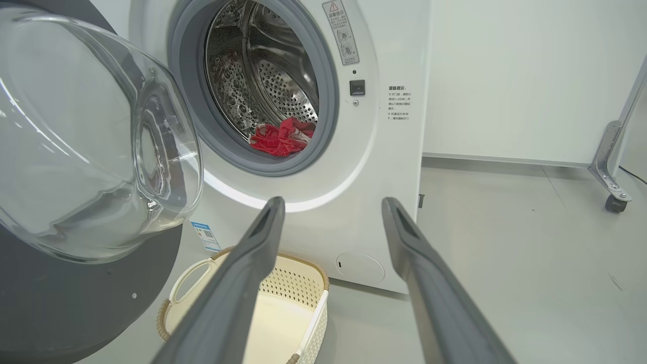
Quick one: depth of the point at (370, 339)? 478 mm.
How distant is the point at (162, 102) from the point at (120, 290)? 229 mm.
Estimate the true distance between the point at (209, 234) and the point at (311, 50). 532 mm.
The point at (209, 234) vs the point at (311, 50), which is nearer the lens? The point at (311, 50).
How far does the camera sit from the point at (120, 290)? 272 mm.
